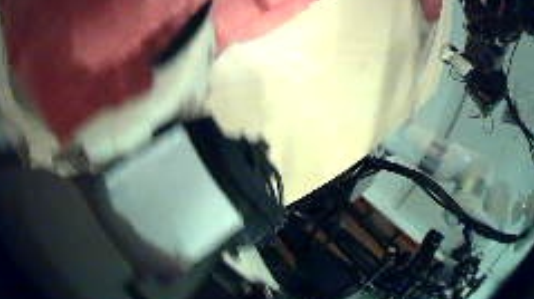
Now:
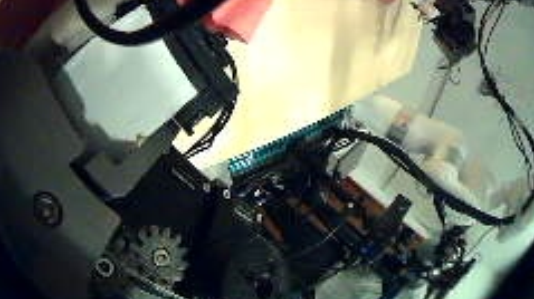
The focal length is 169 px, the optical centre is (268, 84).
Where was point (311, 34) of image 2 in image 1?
[371, 72]
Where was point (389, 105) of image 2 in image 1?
[422, 135]
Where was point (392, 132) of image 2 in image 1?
[424, 163]
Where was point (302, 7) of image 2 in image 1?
[368, 41]
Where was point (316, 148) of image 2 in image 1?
[344, 179]
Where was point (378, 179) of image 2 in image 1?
[392, 198]
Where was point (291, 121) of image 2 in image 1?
[335, 167]
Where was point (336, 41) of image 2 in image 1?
[389, 76]
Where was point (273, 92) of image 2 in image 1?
[325, 143]
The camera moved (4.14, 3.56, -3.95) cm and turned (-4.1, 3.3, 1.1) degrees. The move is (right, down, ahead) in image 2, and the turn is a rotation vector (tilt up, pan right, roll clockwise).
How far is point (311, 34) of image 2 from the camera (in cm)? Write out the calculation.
In image 1: (371, 72)
Lens distortion: too large to triangulate
Depth ≈ 19.7 cm
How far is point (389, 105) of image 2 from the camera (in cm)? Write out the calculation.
In image 1: (422, 135)
Lens distortion: too large to triangulate
Depth ≈ 34.8 cm
